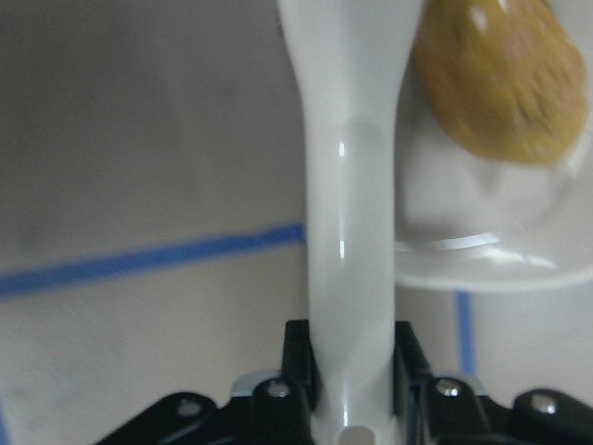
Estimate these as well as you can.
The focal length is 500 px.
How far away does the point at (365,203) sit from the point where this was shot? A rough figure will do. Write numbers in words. Thirteen centimetres.
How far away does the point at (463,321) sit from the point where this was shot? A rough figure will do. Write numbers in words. Thirty-one centimetres.
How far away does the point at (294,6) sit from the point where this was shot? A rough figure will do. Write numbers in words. Thirteen centimetres.
